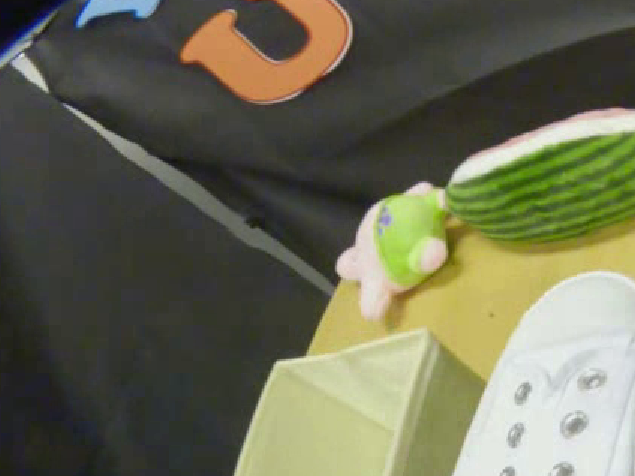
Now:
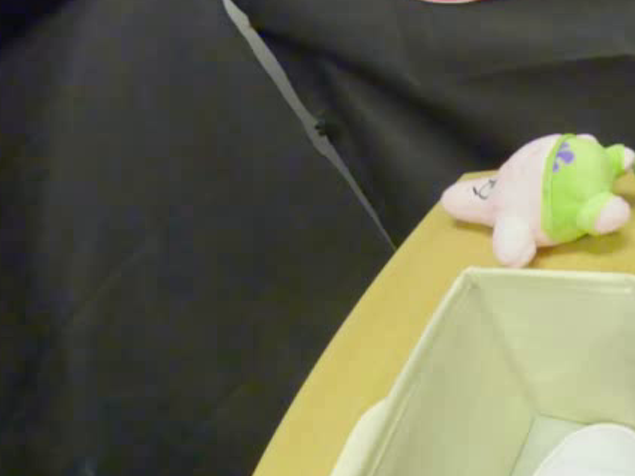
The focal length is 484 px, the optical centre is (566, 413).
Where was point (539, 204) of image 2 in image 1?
[380, 263]
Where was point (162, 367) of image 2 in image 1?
[189, 440]
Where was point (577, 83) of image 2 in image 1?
[412, 133]
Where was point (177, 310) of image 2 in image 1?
[187, 395]
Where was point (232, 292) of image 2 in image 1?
[226, 370]
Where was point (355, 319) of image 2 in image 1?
hidden
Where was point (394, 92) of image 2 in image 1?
[286, 182]
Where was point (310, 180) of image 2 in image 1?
[258, 266]
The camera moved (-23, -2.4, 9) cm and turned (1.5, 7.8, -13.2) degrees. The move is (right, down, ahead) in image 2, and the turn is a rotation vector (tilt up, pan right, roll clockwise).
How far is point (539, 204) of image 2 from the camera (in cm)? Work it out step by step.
In image 1: (380, 263)
Lens distortion: too large to triangulate
Depth by eye ≈ 44.2 cm
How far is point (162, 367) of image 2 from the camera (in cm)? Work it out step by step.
In image 1: (189, 440)
Lens distortion: too large to triangulate
Depth by eye ≈ 61.1 cm
